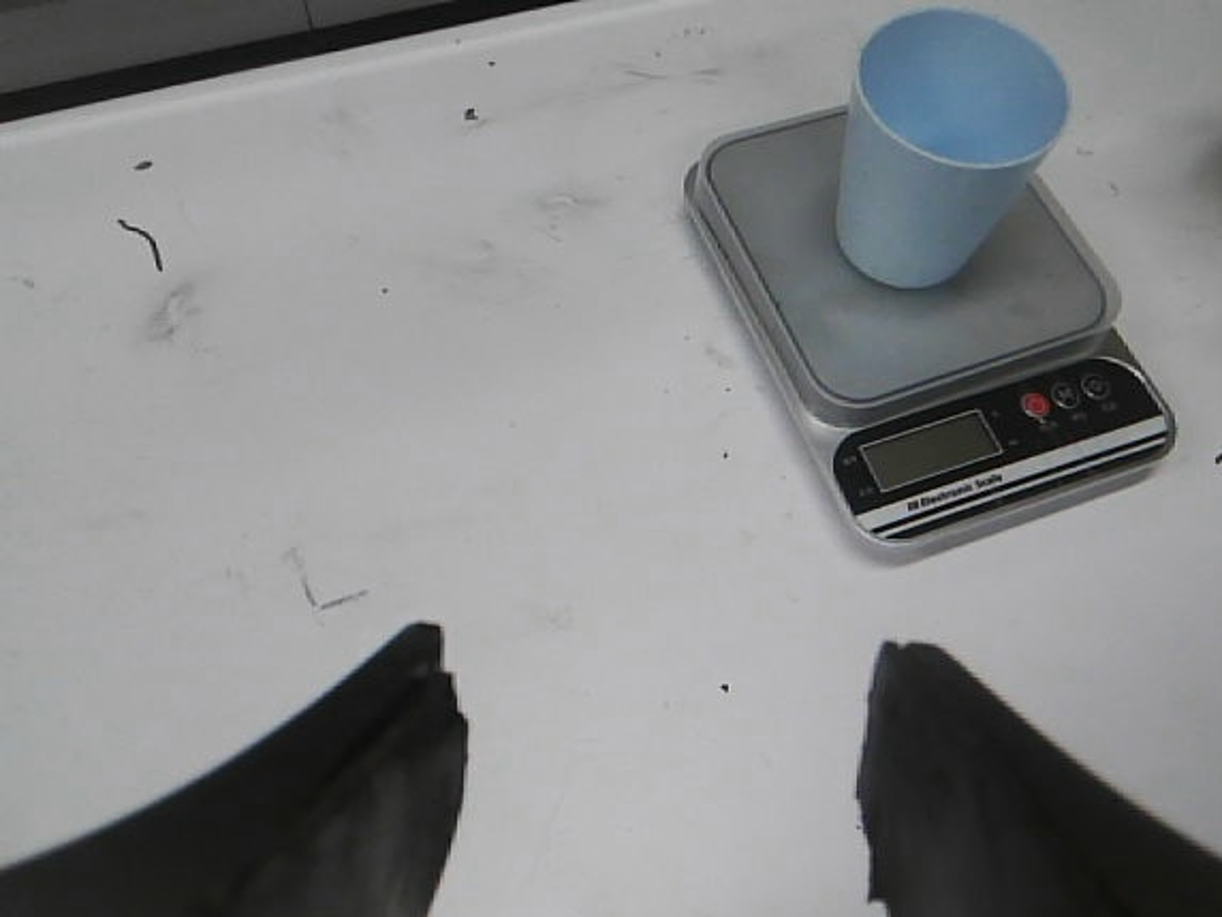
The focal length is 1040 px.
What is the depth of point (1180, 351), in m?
0.469
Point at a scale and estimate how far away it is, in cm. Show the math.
Location: (962, 407)
Endpoints: (780, 383), (1078, 234)
Size in the image = √((1078 - 780)² + (383 - 234)²) = 333 px
Real size ≈ 14.7 cm
Distance = focal length × real size / size in the image = 1040 × 14.7 / 333 = 45.9 cm
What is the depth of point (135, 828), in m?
0.075
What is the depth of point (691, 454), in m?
0.426
